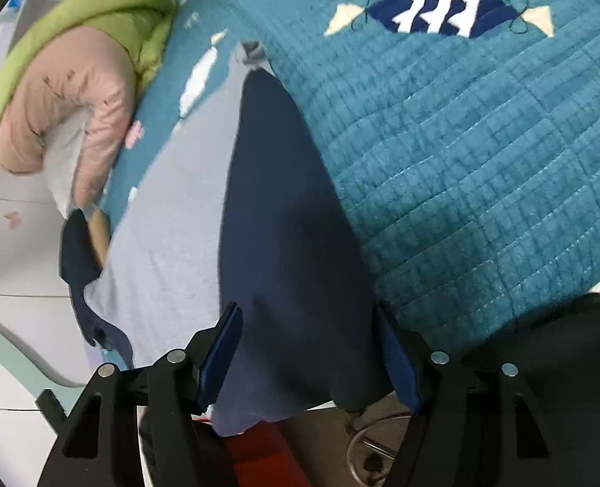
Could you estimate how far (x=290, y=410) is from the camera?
12.4cm

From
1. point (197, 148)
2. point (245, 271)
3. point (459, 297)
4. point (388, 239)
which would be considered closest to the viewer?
point (459, 297)

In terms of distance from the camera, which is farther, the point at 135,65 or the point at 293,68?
the point at 135,65

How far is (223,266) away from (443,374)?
133mm

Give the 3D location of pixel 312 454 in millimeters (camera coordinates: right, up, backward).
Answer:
(37, -710, -640)

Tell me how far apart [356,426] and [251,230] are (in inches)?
25.96

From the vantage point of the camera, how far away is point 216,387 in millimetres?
78

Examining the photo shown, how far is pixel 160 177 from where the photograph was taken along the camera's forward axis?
0.725 feet

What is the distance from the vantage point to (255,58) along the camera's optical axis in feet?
0.517

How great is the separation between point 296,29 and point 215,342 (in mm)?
214

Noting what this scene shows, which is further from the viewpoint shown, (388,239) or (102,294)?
(102,294)

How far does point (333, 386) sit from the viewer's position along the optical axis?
0.113m

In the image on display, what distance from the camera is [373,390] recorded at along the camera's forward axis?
0.337 ft

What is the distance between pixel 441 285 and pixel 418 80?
0.100 meters

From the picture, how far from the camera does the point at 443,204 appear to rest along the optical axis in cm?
9.6

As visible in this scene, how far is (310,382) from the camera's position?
12.0cm

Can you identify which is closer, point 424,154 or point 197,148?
point 424,154

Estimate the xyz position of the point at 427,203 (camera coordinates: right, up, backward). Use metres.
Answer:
(0.056, 0.018, -0.101)

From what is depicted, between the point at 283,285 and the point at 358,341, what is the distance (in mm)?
46

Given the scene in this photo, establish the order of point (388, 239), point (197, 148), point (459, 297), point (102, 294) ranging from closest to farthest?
1. point (459, 297)
2. point (388, 239)
3. point (197, 148)
4. point (102, 294)

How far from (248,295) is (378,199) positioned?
8.7 centimetres

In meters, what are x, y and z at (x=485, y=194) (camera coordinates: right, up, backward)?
(0.078, 0.021, -0.085)

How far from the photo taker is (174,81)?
0.307 metres
